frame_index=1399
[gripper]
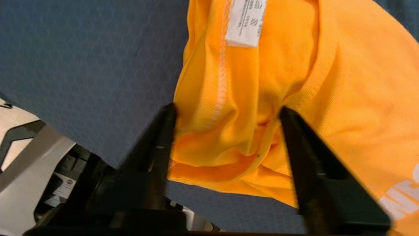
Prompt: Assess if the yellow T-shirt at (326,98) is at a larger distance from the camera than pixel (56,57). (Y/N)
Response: N

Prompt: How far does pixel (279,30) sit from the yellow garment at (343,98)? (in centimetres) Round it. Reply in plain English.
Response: Estimated: 6 cm.

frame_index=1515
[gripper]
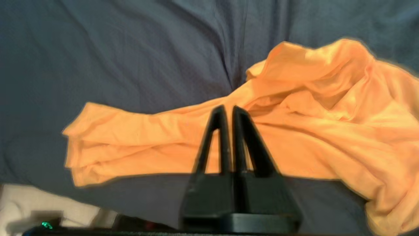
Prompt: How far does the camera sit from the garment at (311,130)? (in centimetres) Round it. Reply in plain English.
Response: It's roughly 28 cm from the lens.

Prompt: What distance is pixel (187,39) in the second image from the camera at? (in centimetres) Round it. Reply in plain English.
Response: It's about 37 cm away.

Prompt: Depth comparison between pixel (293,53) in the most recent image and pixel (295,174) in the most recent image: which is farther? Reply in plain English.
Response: Pixel (295,174) in the most recent image, it's more distant.

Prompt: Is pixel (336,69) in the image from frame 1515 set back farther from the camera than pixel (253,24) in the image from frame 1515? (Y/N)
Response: N

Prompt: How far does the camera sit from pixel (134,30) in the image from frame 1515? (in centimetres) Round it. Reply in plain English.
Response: I'd say 40 cm.

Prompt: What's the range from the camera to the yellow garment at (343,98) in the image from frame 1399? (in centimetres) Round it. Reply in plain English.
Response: It's about 13 cm away.

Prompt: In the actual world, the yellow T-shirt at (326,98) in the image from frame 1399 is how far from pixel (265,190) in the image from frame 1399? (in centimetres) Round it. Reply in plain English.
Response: approx 8 cm

